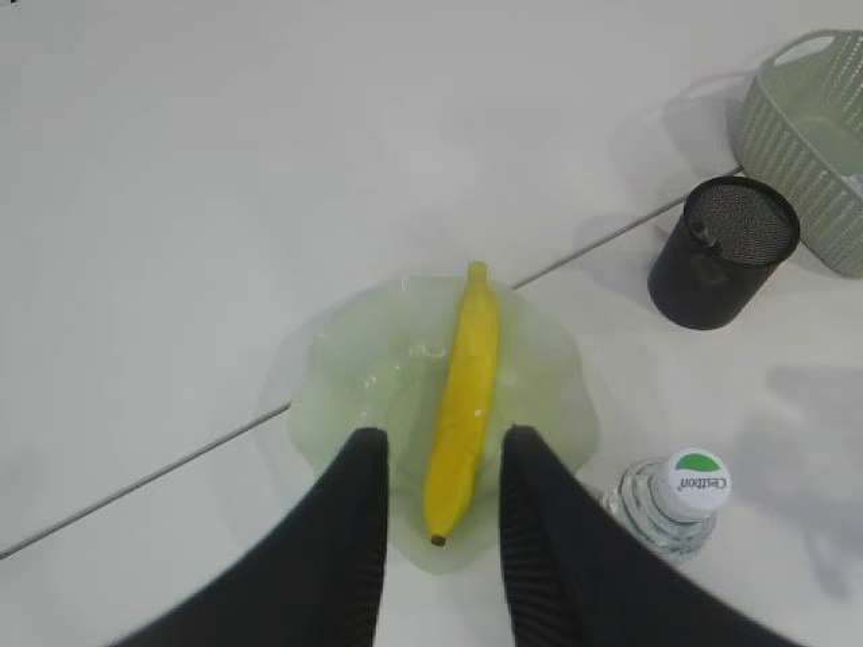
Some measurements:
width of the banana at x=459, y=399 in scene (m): 0.04
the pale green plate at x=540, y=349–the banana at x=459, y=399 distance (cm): 8
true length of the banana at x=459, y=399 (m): 0.19
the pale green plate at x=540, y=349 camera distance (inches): 20
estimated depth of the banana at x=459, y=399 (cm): 50
